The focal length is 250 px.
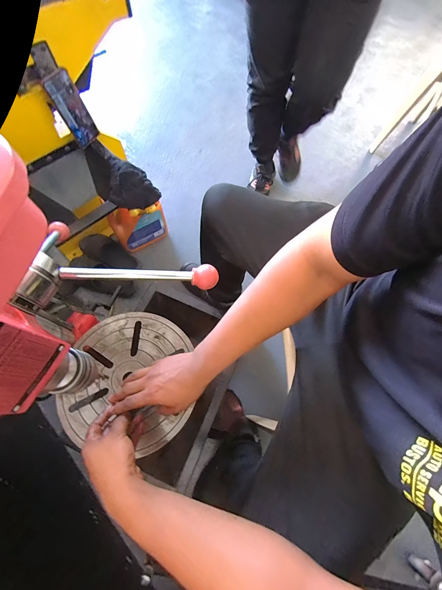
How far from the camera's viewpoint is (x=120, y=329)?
0.551 m

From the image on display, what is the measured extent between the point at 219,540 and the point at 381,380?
25.8cm

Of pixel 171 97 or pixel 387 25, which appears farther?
pixel 387 25

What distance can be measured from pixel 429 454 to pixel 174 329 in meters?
0.450

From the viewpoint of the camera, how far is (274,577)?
10.60 inches

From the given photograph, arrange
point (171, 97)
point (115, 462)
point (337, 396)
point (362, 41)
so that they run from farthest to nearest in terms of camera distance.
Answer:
point (171, 97)
point (362, 41)
point (337, 396)
point (115, 462)

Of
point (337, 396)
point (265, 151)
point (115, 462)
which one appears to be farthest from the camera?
point (265, 151)

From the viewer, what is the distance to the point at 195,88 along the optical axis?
1.493 metres

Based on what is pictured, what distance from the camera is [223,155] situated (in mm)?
1265

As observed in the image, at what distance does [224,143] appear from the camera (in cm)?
130.4

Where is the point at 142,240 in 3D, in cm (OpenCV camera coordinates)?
(-31.5, -21.8, 102.4)

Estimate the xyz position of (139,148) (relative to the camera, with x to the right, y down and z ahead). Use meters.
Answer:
(-0.408, -0.736, 1.275)

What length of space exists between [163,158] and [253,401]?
1.170 metres

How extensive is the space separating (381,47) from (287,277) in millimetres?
2255

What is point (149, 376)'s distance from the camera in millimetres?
410

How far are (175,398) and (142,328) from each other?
211mm

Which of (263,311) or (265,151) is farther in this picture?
(265,151)

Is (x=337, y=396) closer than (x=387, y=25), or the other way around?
(x=337, y=396)

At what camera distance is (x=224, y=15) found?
179.0cm

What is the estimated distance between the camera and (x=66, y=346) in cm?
22.4

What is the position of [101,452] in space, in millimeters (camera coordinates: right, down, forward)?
(-164, 215, 348)

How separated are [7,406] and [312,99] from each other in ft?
3.448

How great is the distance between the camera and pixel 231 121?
1401mm
